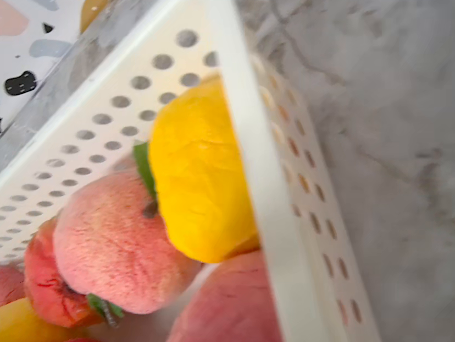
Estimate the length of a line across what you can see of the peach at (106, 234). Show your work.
Real size ≈ 6.4 cm
Edge pixels: (76, 192), (158, 308)
Size in the image = √((158 - 76)² + (308 - 192)²) = 142 px
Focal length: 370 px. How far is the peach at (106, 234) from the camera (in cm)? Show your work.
Depth = focal length · real size / size in the image = 370 · 6.4 / 142 = 16.7 cm
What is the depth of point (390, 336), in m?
0.15
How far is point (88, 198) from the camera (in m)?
0.17
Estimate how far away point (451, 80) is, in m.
0.15
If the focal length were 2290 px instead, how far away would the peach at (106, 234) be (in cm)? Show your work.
Depth = focal length · real size / size in the image = 2290 · 6.4 / 142 = 103.2 cm
